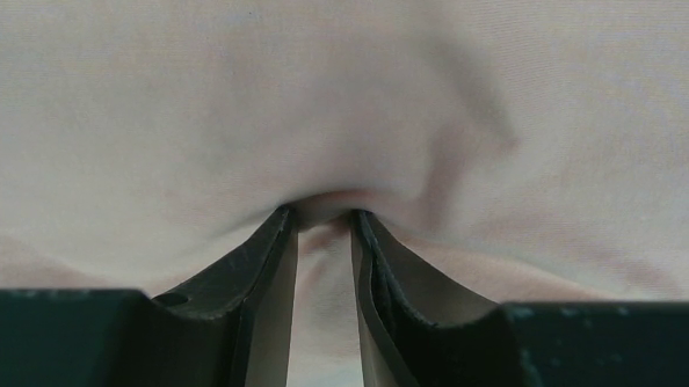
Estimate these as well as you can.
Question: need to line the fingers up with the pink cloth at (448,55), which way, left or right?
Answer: right

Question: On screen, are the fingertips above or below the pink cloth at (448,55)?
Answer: below

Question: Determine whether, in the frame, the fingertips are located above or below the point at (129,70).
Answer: below

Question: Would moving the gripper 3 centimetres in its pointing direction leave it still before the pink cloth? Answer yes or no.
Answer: no

